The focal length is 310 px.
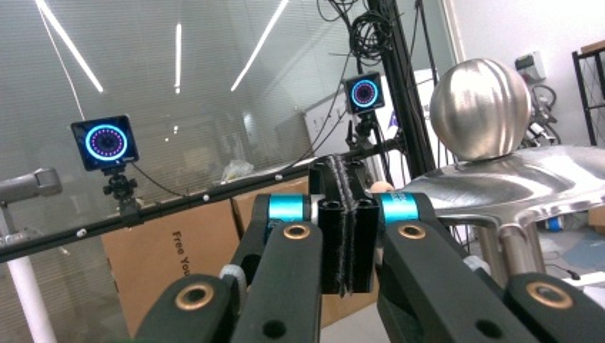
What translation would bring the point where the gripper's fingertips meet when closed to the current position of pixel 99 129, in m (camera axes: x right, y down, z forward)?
(-0.526, -0.111, 0.671)

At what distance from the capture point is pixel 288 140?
282.5 centimetres

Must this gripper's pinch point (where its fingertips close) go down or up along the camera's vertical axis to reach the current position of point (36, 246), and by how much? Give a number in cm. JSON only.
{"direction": "down", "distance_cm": 20.1}

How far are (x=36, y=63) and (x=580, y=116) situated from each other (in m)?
4.296

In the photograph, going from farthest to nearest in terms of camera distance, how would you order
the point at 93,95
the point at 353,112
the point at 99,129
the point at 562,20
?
the point at 562,20, the point at 93,95, the point at 353,112, the point at 99,129

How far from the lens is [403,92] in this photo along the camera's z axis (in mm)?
1262

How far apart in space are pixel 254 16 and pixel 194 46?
62.0cm

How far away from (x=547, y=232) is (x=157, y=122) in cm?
313.1

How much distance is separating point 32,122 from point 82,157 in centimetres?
199.7

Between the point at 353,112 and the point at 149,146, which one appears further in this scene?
the point at 149,146

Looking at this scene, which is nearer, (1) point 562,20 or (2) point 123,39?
(2) point 123,39

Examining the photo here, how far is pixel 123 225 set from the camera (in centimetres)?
90.8

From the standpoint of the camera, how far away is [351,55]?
122.4 cm

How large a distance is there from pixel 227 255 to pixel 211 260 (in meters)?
0.087

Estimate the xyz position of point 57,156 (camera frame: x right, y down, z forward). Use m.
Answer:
(-1.782, -0.103, 2.237)

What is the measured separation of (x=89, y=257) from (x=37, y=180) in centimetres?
113.0

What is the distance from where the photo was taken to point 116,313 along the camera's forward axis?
229.6 centimetres

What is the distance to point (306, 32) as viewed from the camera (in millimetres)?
2962

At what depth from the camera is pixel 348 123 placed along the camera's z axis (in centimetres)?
127.9

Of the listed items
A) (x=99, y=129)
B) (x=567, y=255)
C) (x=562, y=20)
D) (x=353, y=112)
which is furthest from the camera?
(x=562, y=20)

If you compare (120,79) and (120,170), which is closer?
(120,170)

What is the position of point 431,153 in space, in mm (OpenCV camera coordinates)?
(534, -71, 1284)

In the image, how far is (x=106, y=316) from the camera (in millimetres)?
2272

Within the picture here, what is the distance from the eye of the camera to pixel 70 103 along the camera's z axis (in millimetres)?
2273

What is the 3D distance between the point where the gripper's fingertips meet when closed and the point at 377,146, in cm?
116.9

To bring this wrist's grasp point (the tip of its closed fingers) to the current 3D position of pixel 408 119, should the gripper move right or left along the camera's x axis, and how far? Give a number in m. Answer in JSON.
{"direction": "right", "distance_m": 0.425}

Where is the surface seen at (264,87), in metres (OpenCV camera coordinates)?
(-0.341, -0.740, 2.779)
